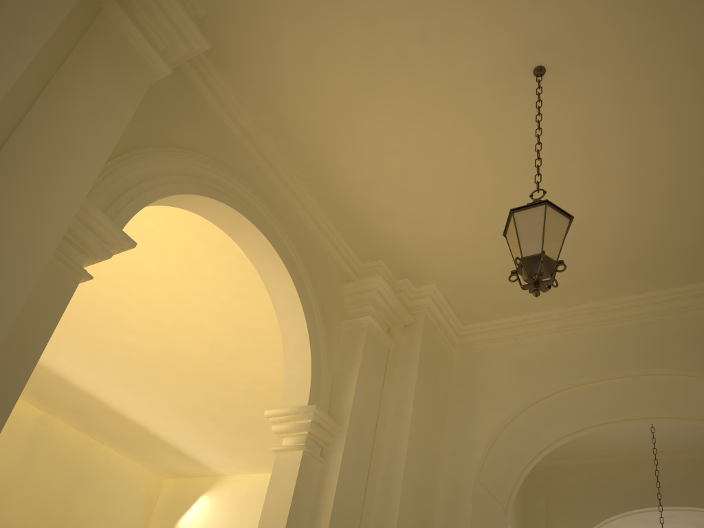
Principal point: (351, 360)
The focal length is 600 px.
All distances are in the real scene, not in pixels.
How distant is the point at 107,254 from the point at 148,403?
927cm

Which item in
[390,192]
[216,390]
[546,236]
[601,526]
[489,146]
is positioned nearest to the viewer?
[546,236]

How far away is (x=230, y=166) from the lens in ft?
19.8

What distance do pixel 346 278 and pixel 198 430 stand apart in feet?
24.9

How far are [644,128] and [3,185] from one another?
5.33m

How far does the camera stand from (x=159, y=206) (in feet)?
25.5

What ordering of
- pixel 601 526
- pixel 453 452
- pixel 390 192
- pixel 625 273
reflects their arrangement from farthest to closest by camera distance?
pixel 601 526
pixel 453 452
pixel 625 273
pixel 390 192

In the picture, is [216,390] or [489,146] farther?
[216,390]

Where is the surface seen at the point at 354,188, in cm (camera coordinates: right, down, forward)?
(3, -194, 682)

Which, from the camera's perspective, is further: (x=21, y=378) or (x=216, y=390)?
(x=216, y=390)

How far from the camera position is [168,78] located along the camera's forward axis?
547 cm

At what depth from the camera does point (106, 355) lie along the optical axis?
37.8ft

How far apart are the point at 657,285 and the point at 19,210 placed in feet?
22.2

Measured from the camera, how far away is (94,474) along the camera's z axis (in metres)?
15.5

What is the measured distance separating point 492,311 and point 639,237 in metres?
2.11

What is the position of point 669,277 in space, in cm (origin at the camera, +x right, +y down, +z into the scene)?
(377, -98, 715)

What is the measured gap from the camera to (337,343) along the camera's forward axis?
289 inches

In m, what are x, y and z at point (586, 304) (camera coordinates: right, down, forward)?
(3.03, -0.72, 7.78)

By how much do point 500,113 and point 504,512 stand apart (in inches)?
206

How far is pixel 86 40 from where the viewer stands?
170 inches

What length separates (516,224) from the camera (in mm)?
4190

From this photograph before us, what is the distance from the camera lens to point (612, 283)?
291 inches

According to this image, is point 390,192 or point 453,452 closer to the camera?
point 390,192
